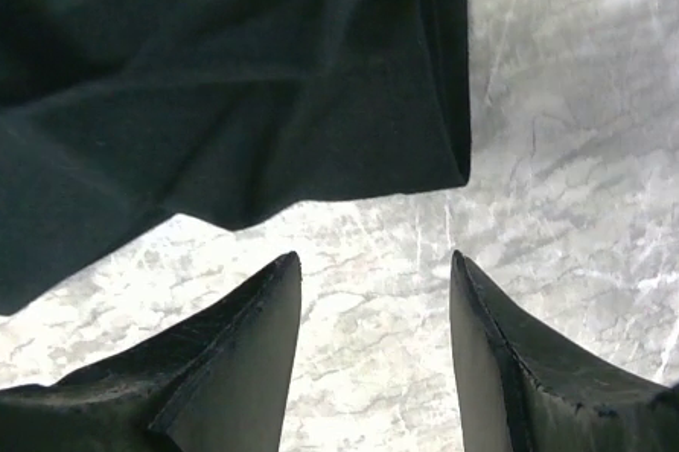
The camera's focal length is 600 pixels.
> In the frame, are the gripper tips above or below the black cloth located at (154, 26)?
below
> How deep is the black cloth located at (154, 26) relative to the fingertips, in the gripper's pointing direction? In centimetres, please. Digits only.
6.3
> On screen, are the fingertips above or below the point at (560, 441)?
above
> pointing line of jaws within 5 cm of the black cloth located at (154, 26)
no
